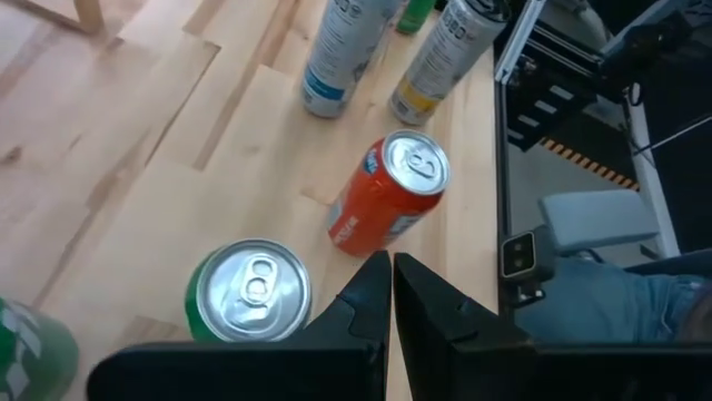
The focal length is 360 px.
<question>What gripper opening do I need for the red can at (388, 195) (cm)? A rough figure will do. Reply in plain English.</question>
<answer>The real width of the red can at (388, 195) is roughly 6 centimetres.</answer>
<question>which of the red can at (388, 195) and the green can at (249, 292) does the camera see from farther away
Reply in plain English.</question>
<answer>Depth comparison of the red can at (388, 195) and the green can at (249, 292): the farther is the red can.</answer>
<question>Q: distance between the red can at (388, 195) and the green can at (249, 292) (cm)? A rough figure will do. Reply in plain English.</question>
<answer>Straight-line distance, the red can at (388, 195) to the green can at (249, 292): 11 centimetres.</answer>
